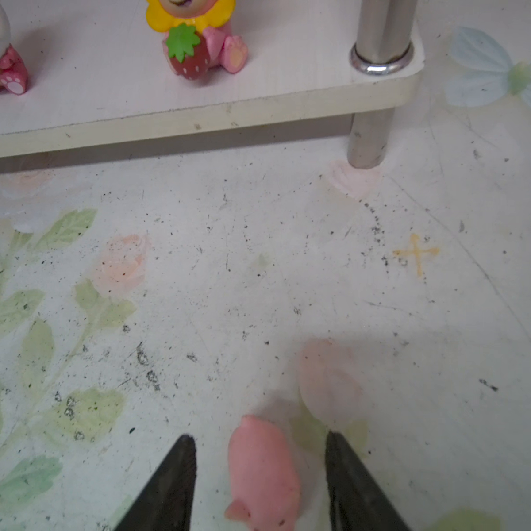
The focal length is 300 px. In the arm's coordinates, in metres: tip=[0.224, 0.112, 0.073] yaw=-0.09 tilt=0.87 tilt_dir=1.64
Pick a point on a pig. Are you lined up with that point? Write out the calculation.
Pig: at (263, 474)
Going straight down, the gripper lands at: (276, 438)
Gap right in the picture ≈ -0.006 m
Gap up in the picture ≈ -0.013 m
Picture right, in the arm's axes = (cos(yaw), sin(yaw)) = (cos(-0.09), sin(-0.09)) = (0.996, -0.090)
Picture up, in the arm's axes = (-sin(yaw), cos(yaw)) = (0.090, 0.996)
Move = gap right × picture right + gap up × picture up = -0.006 × (0.996, -0.090) + (-0.013) × (0.090, 0.996) = (-0.007, -0.012) m
Goal = tip + move = (0.224, 0.112) + (-0.007, -0.012) = (0.217, 0.100) m
Length of the move = √((-0.007)² + (-0.012)²) = 0.014 m
Lined up (within 0.02 m)? 0.014 < 0.02, so yes
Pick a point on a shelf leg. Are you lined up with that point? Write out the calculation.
Shelf leg: at (372, 124)
Going straight down, the gripper lands at: (276, 438)
Gap right in the picture ≈ 0.064 m
Gap up in the picture ≈ 0.158 m
Picture right, in the arm's axes = (cos(yaw), sin(yaw)) = (cos(-0.09), sin(-0.09)) = (0.996, -0.090)
Picture up, in the arm's axes = (-sin(yaw), cos(yaw)) = (0.090, 0.996)
Move = gap right × picture right + gap up × picture up = 0.064 × (0.996, -0.090) + 0.158 × (0.090, 0.996) = (0.078, 0.152) m
Goal = tip + move = (0.224, 0.112) + (0.078, 0.152) = (0.302, 0.264) m
Length of the move = √(0.078² + 0.152²) = 0.171 m
Lined up (within 0.02 m)? 0.171 ≥ 0.02, so no
